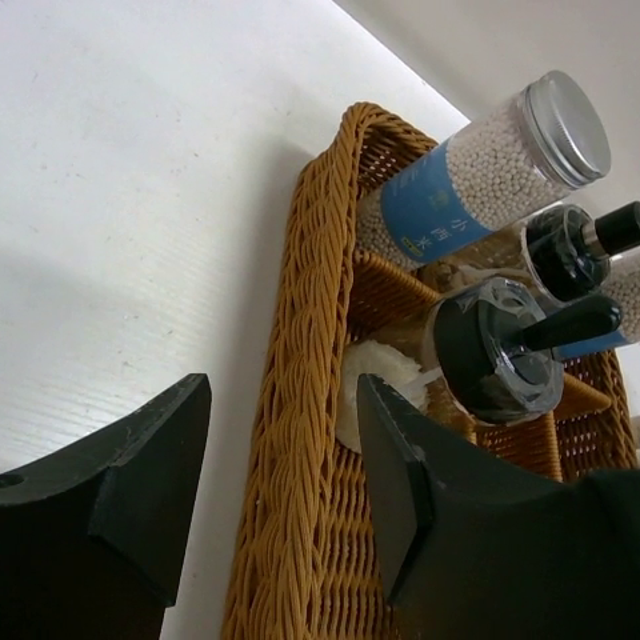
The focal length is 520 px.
> Figure out whether the bottle at x=516, y=160 lies left or right of the hand.
(a) left
(b) right
(b)
> How far apart are the fingertips and the wicker tray at x=306, y=572?
(a) 4.5 centimeters
(b) 8.4 centimeters
(b)
> Does the TCP fall short of the bottle at x=516, y=160 after 30 centimeters along its heading?
(a) No
(b) Yes
(a)
